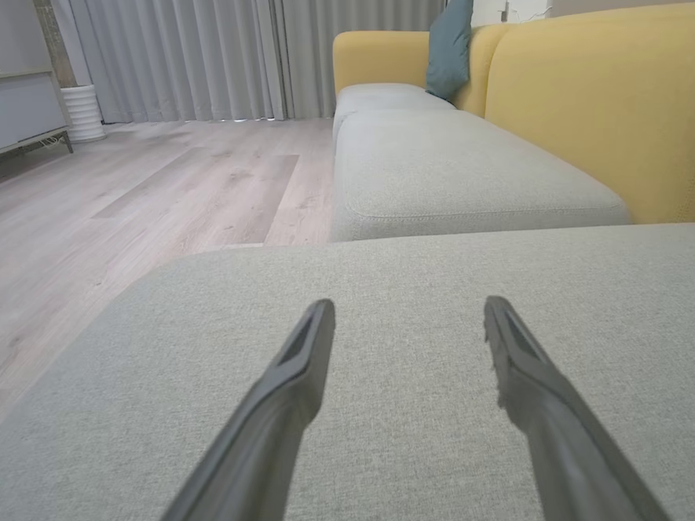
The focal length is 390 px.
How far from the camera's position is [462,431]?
223 millimetres

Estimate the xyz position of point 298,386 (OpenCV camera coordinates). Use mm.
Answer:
(-10, 25, 79)

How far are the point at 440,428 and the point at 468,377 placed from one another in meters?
0.046

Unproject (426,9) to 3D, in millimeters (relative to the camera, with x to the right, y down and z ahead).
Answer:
(680, -2165, 3276)

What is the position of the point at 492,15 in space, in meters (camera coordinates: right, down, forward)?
(0.854, -1.458, 2.196)

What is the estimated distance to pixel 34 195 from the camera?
1.946 m

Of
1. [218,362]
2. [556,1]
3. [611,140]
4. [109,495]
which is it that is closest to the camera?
[109,495]

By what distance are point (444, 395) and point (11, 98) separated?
287.7 cm

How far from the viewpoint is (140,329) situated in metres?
0.363

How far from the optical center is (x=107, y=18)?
131.10 inches

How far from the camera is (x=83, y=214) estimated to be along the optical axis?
1.702m

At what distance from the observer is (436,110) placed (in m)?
1.461

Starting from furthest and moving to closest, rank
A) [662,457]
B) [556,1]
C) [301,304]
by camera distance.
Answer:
[556,1]
[301,304]
[662,457]

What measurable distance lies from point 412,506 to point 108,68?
166.65 inches

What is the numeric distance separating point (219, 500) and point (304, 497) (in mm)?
176

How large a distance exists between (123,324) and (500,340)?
1.255 feet

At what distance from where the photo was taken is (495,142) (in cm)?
95.6

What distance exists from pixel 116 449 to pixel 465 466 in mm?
213

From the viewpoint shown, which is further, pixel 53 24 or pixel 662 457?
pixel 53 24

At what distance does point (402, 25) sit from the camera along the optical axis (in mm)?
3336

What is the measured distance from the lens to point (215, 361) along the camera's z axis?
30.7cm

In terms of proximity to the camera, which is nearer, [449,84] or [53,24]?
[449,84]
